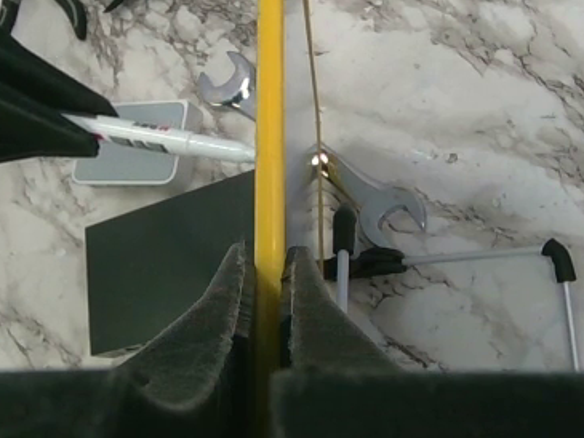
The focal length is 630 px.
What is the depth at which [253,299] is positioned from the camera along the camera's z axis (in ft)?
0.349

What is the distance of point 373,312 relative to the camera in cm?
40.6

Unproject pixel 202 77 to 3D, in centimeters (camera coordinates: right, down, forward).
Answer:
(-7.3, -11.7, 51.0)

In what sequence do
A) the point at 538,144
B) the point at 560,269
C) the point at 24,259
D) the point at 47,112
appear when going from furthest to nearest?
the point at 24,259 → the point at 538,144 → the point at 560,269 → the point at 47,112

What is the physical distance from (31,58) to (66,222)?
31.6cm

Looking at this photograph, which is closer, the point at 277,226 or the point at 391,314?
the point at 277,226

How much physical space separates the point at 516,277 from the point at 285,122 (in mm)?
275

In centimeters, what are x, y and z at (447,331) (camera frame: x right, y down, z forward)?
(9.4, 6.8, 38.5)

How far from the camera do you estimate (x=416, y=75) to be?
0.435 meters

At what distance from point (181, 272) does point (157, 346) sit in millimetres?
364

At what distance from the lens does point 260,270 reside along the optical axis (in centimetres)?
12.3

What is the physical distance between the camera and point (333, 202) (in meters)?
0.436

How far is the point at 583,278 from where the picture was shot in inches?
14.24

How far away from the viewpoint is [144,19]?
0.557 meters

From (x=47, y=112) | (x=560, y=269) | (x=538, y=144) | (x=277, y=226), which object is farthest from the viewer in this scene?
(x=538, y=144)

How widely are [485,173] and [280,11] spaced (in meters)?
0.286

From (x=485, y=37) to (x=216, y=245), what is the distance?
0.235 meters

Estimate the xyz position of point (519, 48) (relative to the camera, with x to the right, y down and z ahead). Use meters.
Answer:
(0.152, -0.114, 0.409)

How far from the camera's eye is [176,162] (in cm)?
47.7

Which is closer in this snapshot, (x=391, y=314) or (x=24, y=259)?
(x=391, y=314)

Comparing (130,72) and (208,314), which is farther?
(130,72)

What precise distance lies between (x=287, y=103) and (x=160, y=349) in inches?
2.99

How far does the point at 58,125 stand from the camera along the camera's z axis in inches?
9.30
